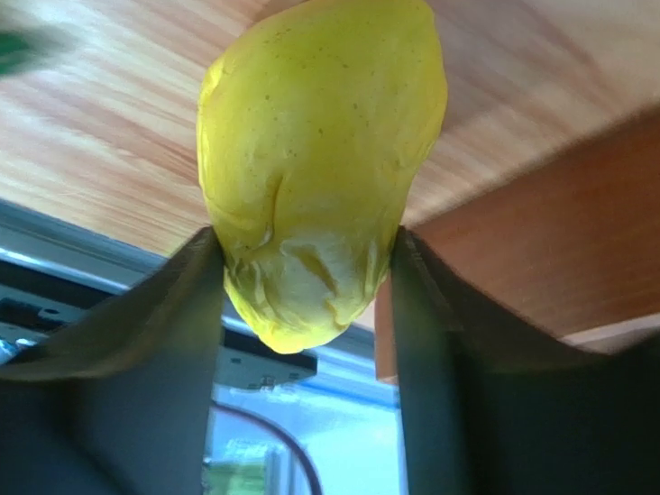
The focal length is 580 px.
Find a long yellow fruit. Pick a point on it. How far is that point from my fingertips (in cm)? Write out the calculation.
Where the fingertips would meet: at (301, 240), depth ≈ 14.9 cm
Long yellow fruit: at (323, 135), depth ≈ 11.1 cm
Forward = object depth − fingertip depth = 11.1 − 14.9 = -3.8 cm
Right of the fingertips ≈ 0.4 cm
Down from the fingertips ≈ -2.4 cm
Total distance = √(forward² + right² + down²) = √((-3.8)² + 0.4² + (-2.4)²) = 4.5 cm
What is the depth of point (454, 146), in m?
0.161
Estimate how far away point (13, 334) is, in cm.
28.5
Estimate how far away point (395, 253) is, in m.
0.127
